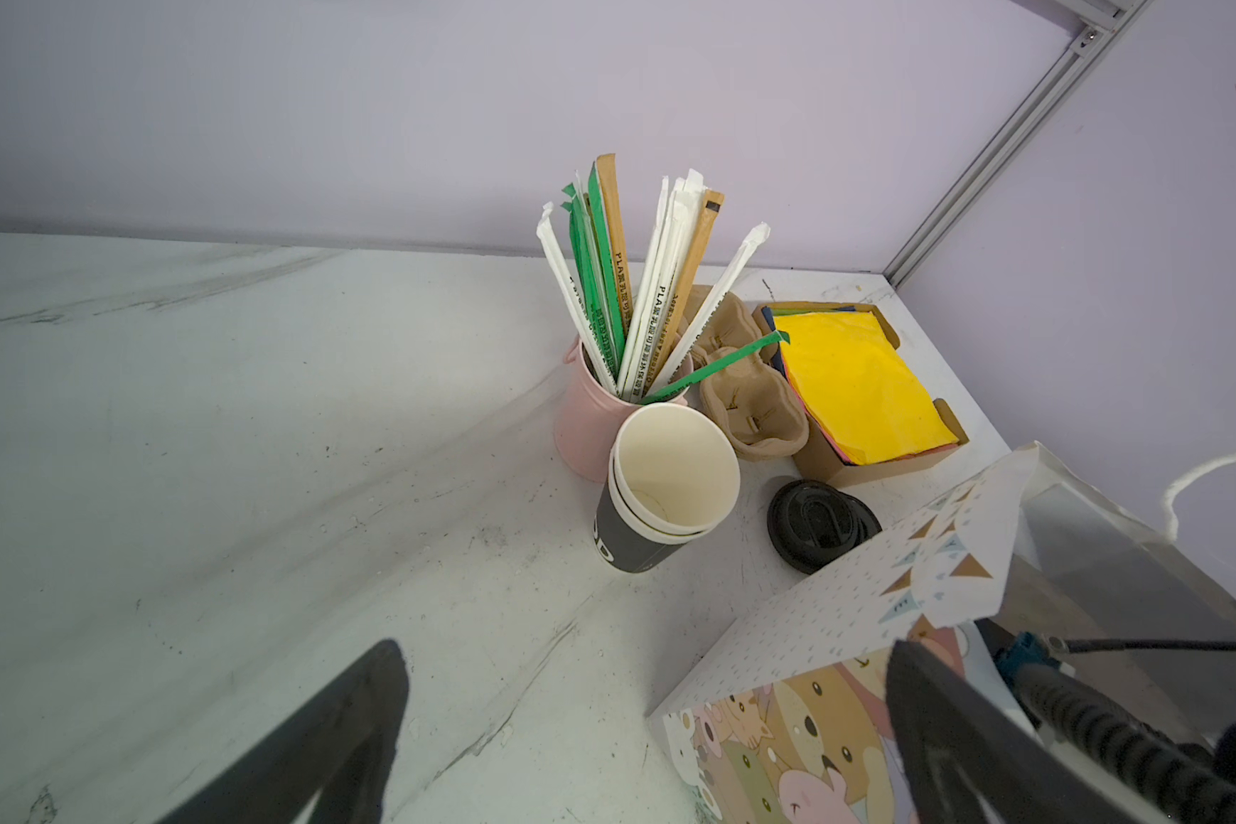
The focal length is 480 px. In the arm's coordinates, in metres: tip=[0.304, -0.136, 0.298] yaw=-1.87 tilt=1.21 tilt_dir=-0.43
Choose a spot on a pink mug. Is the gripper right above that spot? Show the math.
Pink mug: at (581, 428)
Where the gripper would land: (509, 786)
Gap right in the picture ~ 0.010 m
Gap up in the picture ~ 0.212 m
Picture right, in the arm's axes = (cos(yaw), sin(yaw)) = (cos(-1.87), sin(-1.87)) = (-0.295, -0.956)
Picture up, in the arm's axes = (-sin(yaw), cos(yaw)) = (0.956, -0.295)
Move = gap right * picture right + gap up * picture up = 0.010 * (-0.295, -0.956) + 0.212 * (0.956, -0.295) = (0.200, -0.072) m
Goal = tip + move = (0.304, -0.136) + (0.200, -0.072) = (0.504, -0.208) m
Distance to move = sqrt(0.200**2 + (-0.072)**2) = 0.213 m
Lined up (within 0.02 m)? 0.213 >= 0.02, so no
